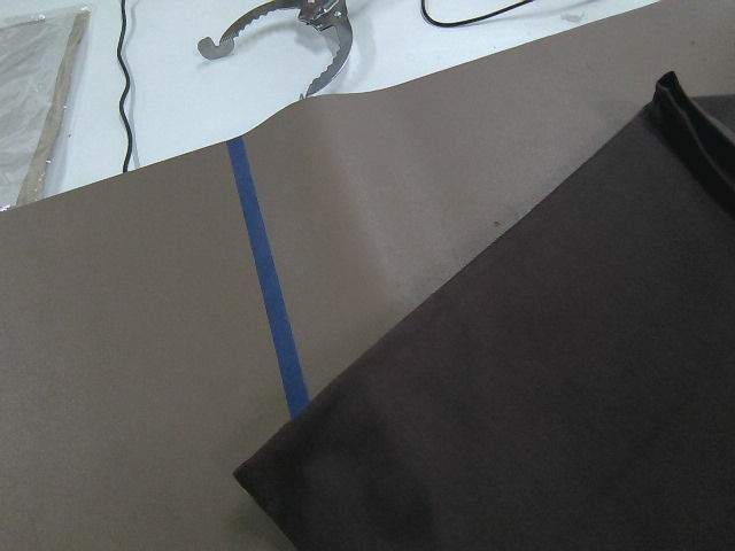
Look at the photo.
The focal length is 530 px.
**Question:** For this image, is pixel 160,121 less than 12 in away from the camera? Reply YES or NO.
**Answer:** NO.

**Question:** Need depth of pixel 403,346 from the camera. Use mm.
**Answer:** 243 mm.

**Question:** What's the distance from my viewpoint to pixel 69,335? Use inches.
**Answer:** 10.9 in.

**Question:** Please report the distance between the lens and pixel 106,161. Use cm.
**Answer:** 47.8 cm.

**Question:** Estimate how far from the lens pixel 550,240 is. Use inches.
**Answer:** 10.4 in.

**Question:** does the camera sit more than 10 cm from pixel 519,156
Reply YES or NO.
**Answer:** YES.

